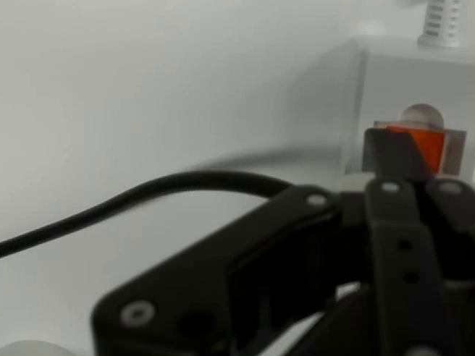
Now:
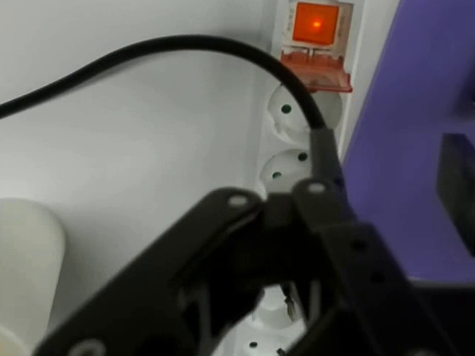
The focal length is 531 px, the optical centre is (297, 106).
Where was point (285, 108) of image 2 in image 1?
hidden
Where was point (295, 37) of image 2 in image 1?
hidden
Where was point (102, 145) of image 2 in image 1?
hidden
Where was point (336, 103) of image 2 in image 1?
hidden
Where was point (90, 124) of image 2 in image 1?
[130, 259]
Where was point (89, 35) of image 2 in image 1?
[130, 156]
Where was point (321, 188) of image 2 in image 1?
on the gripper
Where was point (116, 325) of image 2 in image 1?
on the gripper
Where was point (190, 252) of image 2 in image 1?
on the gripper
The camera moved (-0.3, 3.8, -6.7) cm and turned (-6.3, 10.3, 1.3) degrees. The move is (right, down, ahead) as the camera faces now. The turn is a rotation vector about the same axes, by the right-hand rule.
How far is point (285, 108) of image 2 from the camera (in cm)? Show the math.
Same point in image 1: hidden, so can't triangulate
Depth ≈ 29.3 cm
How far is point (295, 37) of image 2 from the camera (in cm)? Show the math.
Same point in image 1: hidden, so can't triangulate
Depth ≈ 27.1 cm
